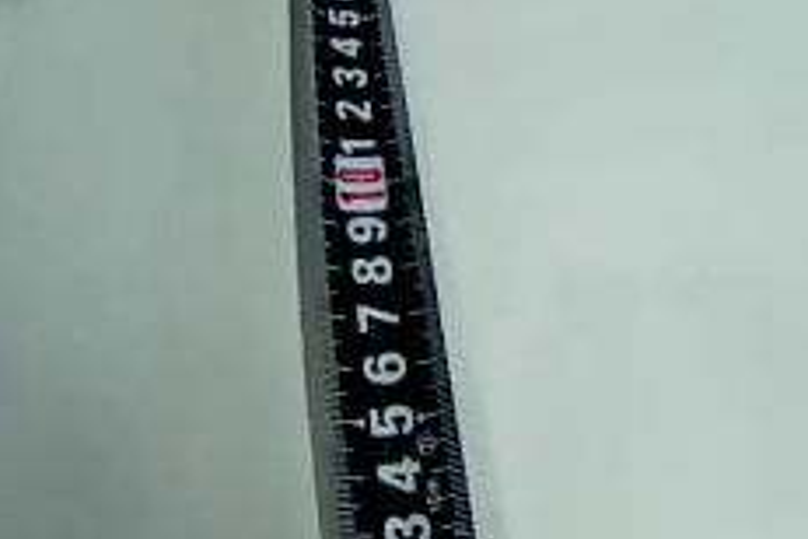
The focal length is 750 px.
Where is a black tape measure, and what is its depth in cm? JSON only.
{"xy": [393, 474], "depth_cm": 12.6}
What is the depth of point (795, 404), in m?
0.141
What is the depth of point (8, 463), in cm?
14.2
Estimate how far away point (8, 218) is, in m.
0.167
